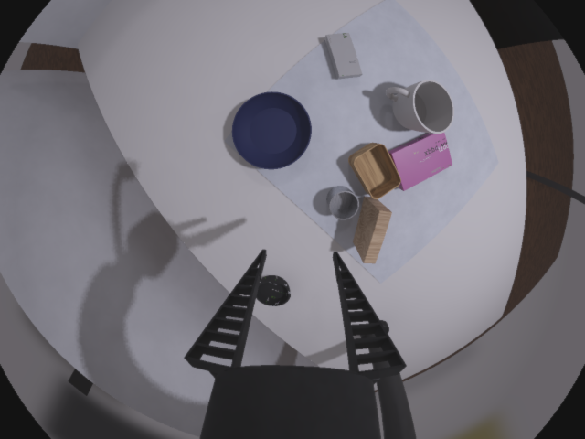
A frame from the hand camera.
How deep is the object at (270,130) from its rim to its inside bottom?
1 in.
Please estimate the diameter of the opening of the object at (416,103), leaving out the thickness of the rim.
3 in.
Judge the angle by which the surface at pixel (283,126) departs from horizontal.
0 deg.
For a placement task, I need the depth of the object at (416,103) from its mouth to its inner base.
3 in.
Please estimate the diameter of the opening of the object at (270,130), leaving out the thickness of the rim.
5 in.
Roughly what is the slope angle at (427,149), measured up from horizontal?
0 deg.
